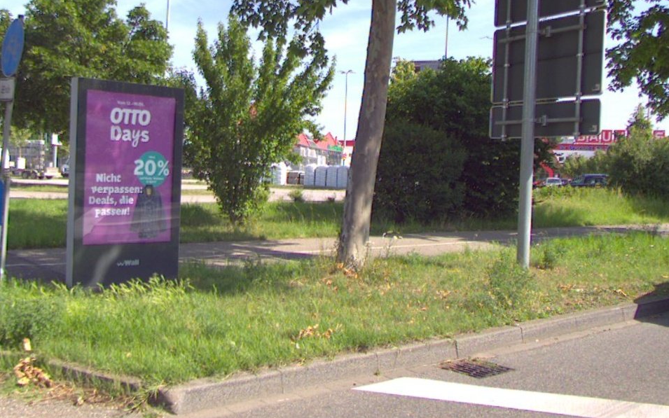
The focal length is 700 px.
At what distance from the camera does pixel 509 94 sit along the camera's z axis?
11.5m

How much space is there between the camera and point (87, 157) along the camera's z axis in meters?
7.62

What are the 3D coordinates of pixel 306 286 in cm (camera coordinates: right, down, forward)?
(-31, 80, 751)

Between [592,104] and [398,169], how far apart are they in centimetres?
985

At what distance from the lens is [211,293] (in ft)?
23.0

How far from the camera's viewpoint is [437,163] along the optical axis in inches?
785

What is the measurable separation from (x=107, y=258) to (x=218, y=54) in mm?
10526

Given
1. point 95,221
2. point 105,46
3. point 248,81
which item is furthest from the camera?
point 105,46

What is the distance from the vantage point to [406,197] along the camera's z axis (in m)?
19.8

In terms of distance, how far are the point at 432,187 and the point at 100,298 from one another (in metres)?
13.8

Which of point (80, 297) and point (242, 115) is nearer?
point (80, 297)

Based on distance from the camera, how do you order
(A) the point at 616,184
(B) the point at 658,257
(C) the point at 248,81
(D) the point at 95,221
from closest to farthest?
1. (D) the point at 95,221
2. (B) the point at 658,257
3. (C) the point at 248,81
4. (A) the point at 616,184

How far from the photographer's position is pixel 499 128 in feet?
38.2

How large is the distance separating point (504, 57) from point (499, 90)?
1.69 feet

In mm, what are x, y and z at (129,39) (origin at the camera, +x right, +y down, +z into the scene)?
(-6847, -5452, 22492)

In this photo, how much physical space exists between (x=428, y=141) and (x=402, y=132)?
0.83m

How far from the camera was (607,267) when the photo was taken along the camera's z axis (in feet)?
38.1

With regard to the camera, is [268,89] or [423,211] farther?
[423,211]

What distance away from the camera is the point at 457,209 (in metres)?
21.7

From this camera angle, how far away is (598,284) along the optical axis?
31.9 feet

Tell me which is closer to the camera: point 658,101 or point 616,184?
point 658,101

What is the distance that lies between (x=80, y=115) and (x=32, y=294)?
82.2 inches

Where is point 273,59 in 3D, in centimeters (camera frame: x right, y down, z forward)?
(-148, -348, 1667)
